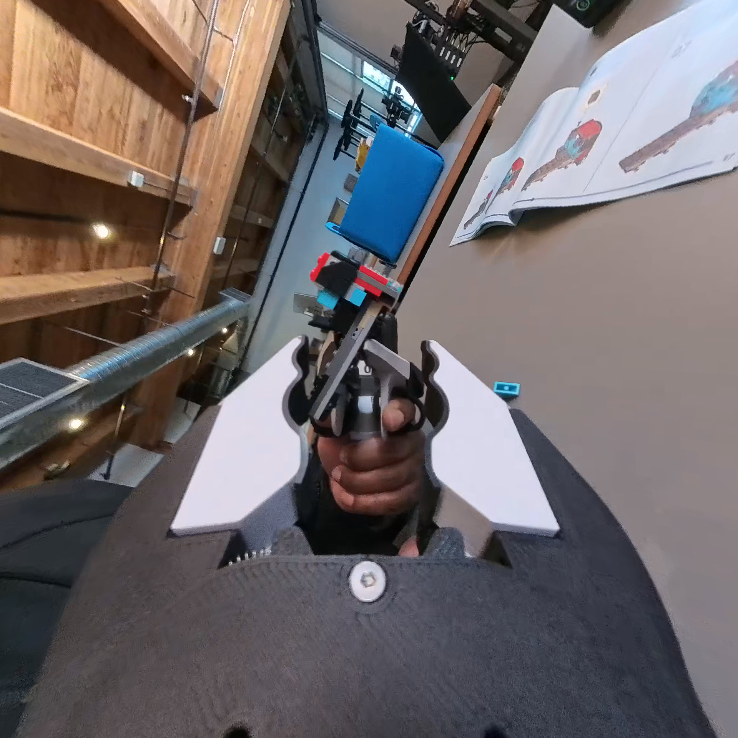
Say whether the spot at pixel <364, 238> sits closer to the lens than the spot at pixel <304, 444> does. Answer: no
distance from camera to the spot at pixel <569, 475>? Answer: around 74 mm
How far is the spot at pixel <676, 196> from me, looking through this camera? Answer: around 161 mm
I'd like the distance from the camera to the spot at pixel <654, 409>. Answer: around 131 mm
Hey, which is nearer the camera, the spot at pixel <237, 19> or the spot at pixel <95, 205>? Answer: the spot at pixel <95, 205>
